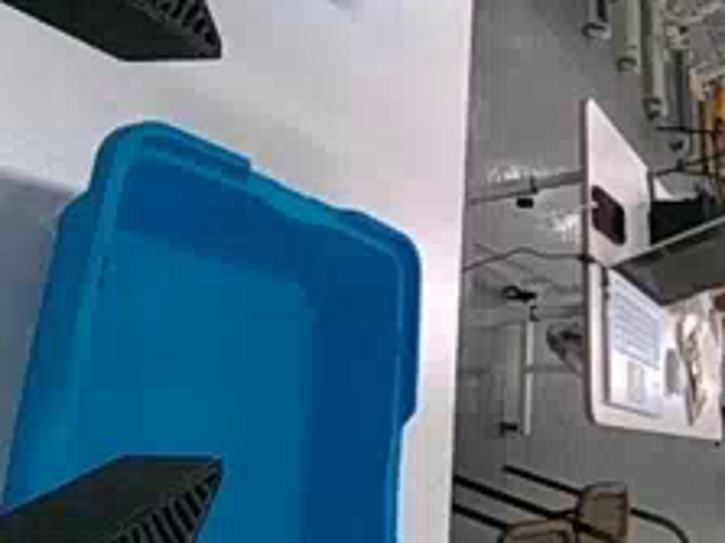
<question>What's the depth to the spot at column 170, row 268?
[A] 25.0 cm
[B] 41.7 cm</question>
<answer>B</answer>
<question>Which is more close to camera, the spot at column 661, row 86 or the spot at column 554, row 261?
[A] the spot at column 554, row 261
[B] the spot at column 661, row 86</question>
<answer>A</answer>
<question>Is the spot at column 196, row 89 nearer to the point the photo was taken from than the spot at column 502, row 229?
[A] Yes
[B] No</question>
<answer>A</answer>
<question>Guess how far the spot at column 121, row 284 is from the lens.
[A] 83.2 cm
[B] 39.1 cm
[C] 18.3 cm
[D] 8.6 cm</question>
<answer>B</answer>
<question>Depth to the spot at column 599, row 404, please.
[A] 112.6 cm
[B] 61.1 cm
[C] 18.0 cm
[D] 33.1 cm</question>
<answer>A</answer>
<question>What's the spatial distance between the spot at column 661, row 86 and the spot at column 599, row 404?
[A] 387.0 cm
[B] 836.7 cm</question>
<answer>A</answer>
